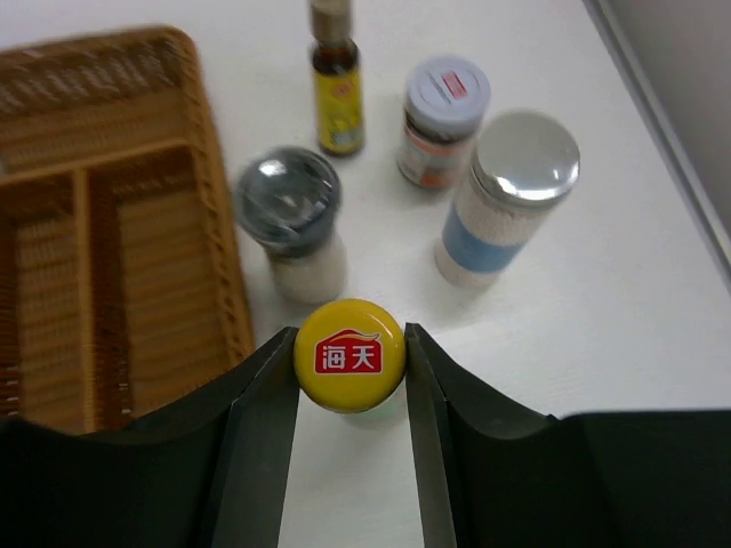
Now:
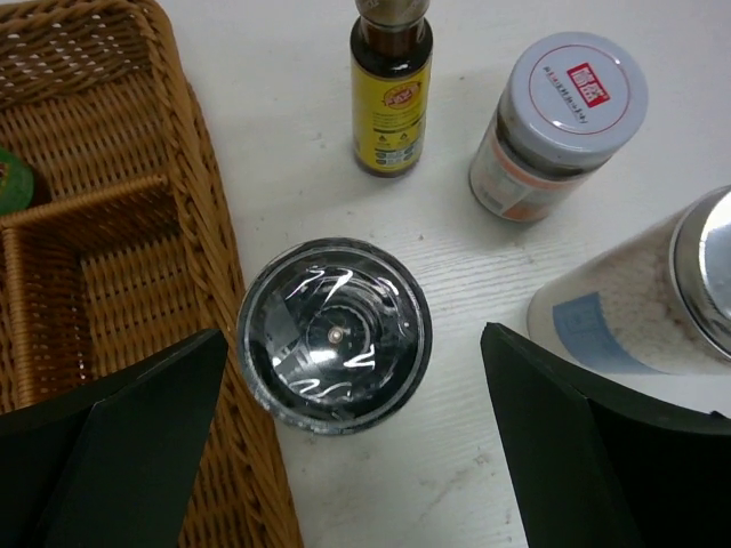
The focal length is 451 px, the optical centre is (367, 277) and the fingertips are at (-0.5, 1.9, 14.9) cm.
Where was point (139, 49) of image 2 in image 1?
[173, 68]
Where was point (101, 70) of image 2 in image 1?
[145, 82]
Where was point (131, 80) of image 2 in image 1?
[166, 90]
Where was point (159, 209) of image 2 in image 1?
[179, 172]
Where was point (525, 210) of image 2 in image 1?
[431, 177]
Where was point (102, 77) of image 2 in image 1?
[145, 87]
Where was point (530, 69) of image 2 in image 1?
[419, 75]
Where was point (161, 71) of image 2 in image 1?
[189, 77]
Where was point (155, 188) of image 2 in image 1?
[180, 150]
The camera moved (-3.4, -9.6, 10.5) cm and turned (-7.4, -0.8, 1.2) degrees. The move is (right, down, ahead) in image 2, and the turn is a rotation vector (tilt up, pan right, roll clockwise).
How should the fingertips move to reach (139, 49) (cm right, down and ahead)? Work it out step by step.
Same point in image 1: (173, 68)
Lens distortion: small
Without the rotation = (173, 68) rotated by (7.4, 0.8, -1.2) degrees = (162, -2)
Parallax in y = -2 - 49 = -51 px
Pixels from centre = -2 - 277 = -279 px
Depth = (focal length × move down - pixels from centre × move ahead) / parallax = (451 × (-9.6) - (-279) × 10.5) / (-51) = (-4329.6 - (-2929.5)) / (-51) = -1400.1 / (-51) = 27.5 cm
Right of the camera ≈ -14.1 cm
Down from the camera ≈ -14.1 cm
From the fingertips = (right, down, depth) - fingertips = (-14.1, -14.1, 27.5) - (-0.5, 1.9, 14.9) = (-13.6, -16.0, 12.6) cm
If I closed now, would that point be between the fingertips? no
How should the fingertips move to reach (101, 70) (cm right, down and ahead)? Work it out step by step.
Same point in image 1: (145, 82)
Lens distortion: small
Without the rotation = (145, 82) rotated by (7.4, 0.8, -1.2) degrees = (133, 15)
Parallax in y = 15 - 70 = -55 px
Pixels from centre = 15 - 277 = -262 px
Depth = (focal length × move down - pixels from centre × move ahead) / parallax = (451 × (-9.6) - (-262) × 10.5) / (-55) = (-4329.6 - (-2751)) / (-55) = -1578.6 / (-55) = 28.7 cm
Right of the camera ≈ -17.2 cm
Down from the camera ≈ -13.4 cm
From the fingertips = (right, down, depth) - fingertips = (-17.2, -13.4, 28.7) - (-0.5, 1.9, 14.9) = (-16.7, -15.3, 13.8) cm
If I closed now, would that point be between the fingertips? no
